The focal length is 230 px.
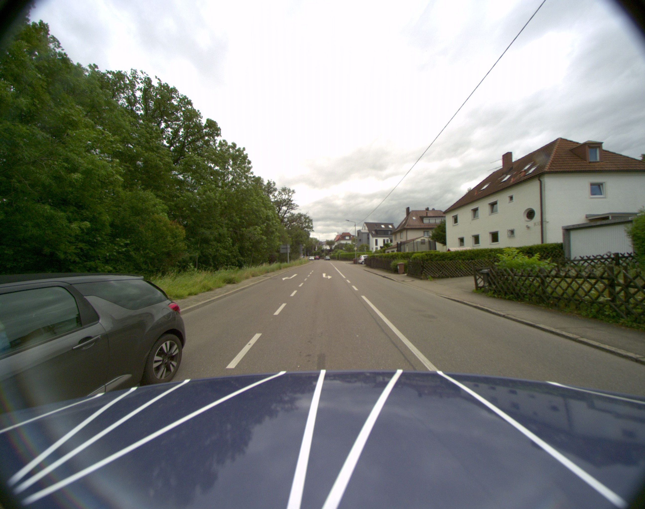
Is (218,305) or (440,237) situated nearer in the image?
(218,305)

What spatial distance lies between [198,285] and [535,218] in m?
23.2

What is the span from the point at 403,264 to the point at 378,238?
63253mm

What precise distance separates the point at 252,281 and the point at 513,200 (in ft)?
73.2

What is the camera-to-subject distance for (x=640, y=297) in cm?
419

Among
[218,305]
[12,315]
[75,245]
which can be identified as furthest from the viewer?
[75,245]

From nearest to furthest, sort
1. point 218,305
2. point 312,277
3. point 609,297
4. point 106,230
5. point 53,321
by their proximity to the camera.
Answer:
point 53,321, point 609,297, point 218,305, point 106,230, point 312,277

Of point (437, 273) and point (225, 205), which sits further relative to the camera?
point (225, 205)

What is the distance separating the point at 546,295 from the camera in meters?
5.98

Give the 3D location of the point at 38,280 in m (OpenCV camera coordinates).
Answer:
(-11.15, 0.93, 8.84)

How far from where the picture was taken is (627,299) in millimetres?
4846

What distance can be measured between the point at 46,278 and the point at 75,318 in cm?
1171

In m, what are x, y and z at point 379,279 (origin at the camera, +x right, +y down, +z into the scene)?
(3.97, 1.61, 16.02)

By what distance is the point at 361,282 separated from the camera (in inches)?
548

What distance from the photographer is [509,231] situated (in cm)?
1957

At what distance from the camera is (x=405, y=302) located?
8.12 metres

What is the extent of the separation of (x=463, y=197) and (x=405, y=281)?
20.9m

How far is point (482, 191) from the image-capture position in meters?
24.3

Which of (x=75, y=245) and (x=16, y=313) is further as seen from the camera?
(x=75, y=245)

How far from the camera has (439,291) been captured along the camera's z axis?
34.4 ft

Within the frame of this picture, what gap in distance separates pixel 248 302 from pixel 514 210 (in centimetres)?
2227

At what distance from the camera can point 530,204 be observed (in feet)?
57.8

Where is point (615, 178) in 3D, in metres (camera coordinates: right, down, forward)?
(21.03, -5.68, 16.34)
